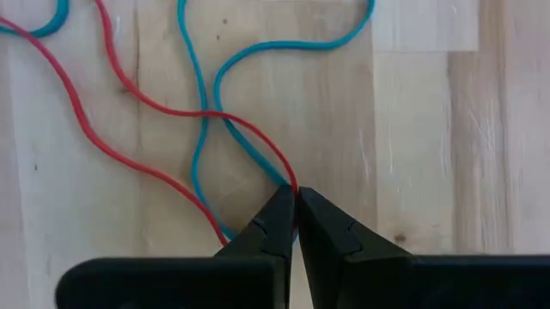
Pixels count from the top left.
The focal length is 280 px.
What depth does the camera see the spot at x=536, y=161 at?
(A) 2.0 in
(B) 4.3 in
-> B
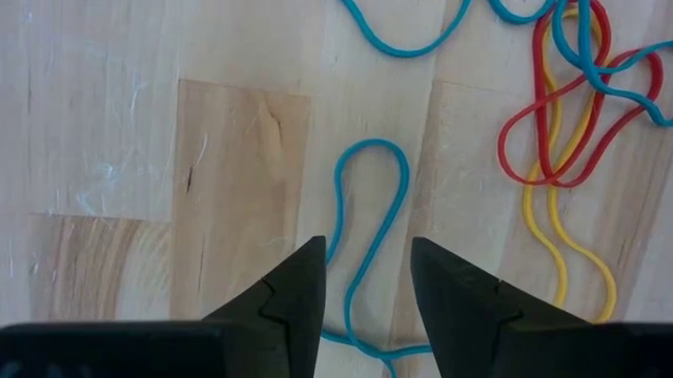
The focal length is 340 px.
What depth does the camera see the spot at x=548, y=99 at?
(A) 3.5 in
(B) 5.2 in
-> B
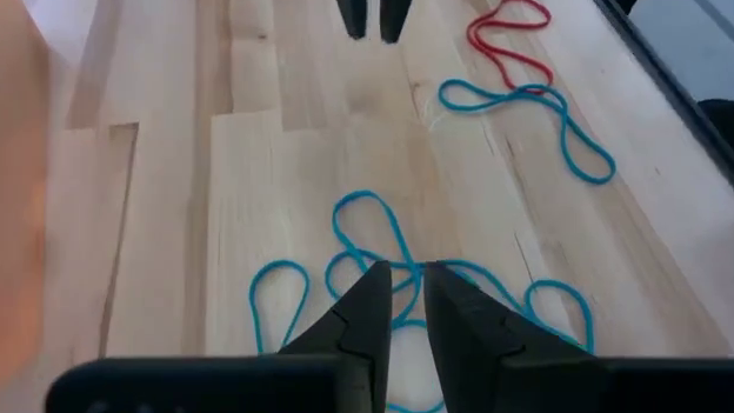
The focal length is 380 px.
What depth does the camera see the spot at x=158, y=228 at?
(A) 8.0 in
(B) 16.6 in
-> A
